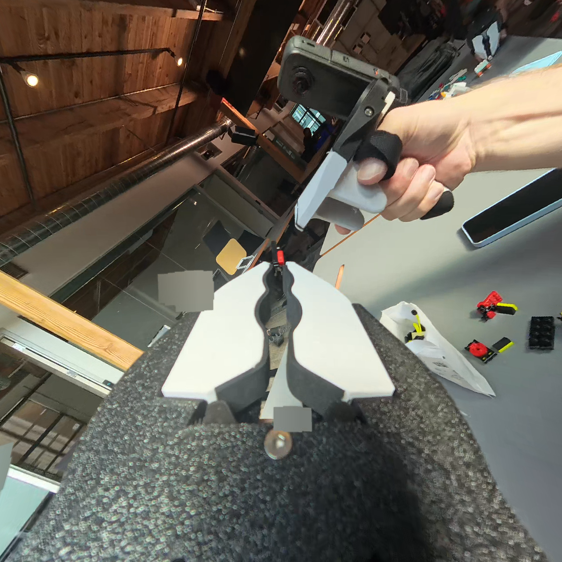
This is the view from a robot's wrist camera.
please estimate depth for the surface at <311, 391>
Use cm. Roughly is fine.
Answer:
7 centimetres
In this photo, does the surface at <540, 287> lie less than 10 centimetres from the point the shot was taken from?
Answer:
no
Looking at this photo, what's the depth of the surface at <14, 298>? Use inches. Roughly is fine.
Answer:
73 inches
